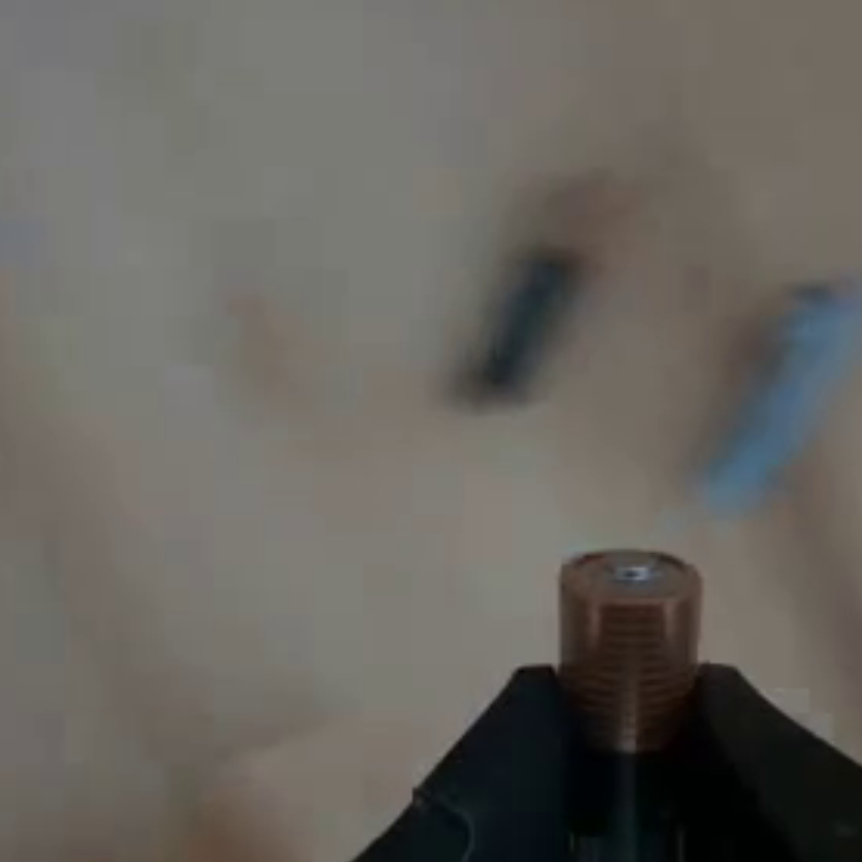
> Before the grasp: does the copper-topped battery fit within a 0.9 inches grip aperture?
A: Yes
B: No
A: Yes
